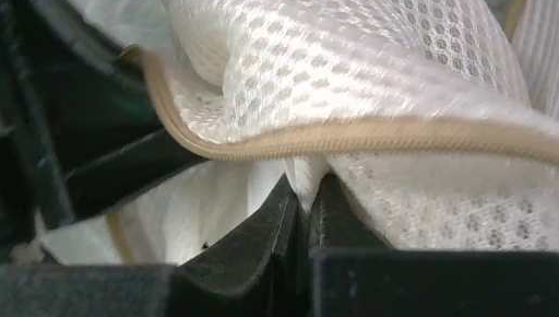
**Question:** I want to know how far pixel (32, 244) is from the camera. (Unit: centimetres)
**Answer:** 16.7 cm

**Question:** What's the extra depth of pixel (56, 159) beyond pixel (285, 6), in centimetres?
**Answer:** 4.2 cm

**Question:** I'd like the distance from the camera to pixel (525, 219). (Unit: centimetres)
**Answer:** 12.9 cm

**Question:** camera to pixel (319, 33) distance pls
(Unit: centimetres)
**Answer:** 11.8 cm

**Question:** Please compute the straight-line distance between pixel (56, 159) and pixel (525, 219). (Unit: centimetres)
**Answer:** 15.0 cm

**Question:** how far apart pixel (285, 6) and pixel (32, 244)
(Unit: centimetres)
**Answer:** 11.5 cm

